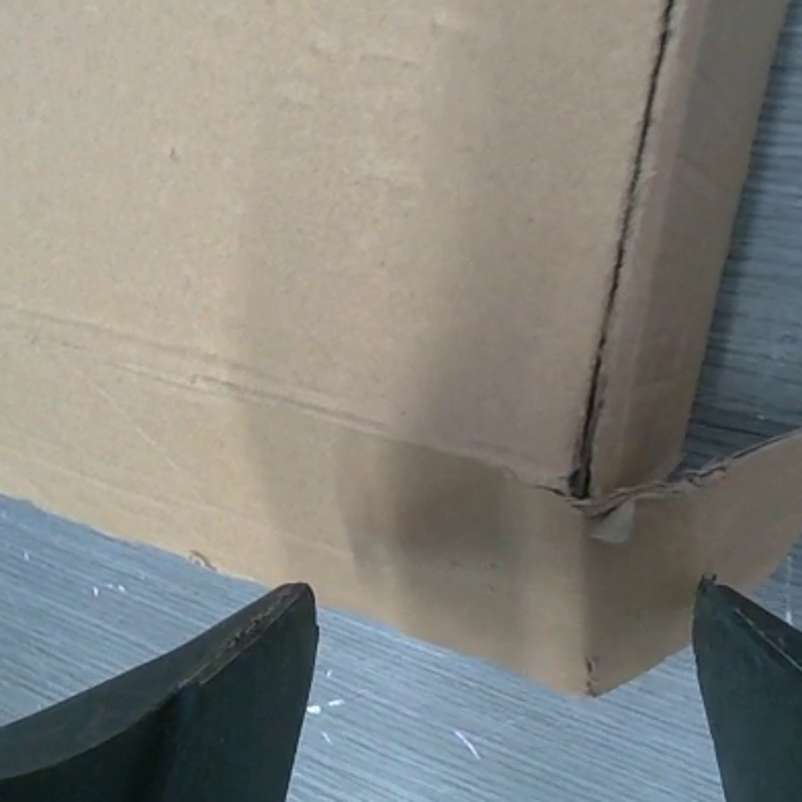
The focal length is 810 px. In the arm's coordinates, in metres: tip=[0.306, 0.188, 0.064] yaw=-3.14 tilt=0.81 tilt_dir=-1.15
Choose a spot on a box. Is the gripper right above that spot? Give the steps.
Box: pixel (322, 291)
Spot straight below the gripper: (496, 596)
Gap right in the image ≈ -0.026 m
Gap up in the image ≈ 0.055 m
Image right, in the arm's axes = (cos(yaw), sin(yaw)) = (cos(-3.14), sin(-3.14)) = (-1.000, -0.002)
Image up, in the arm's axes = (-sin(yaw), cos(yaw)) = (0.002, -1.000)
Move = gap right · image right + gap up · image up = -0.026 · (-1.000, -0.002) + 0.055 · (0.002, -1.000) = (0.026, -0.055) m
Goal = tip + move = (0.306, 0.188) + (0.026, -0.055) = (0.332, 0.133) m
Distance to move = √(0.026² + (-0.055)²) = 0.061 m
Lined up (within 0.02 m)? 0.061 ≥ 0.02, so no
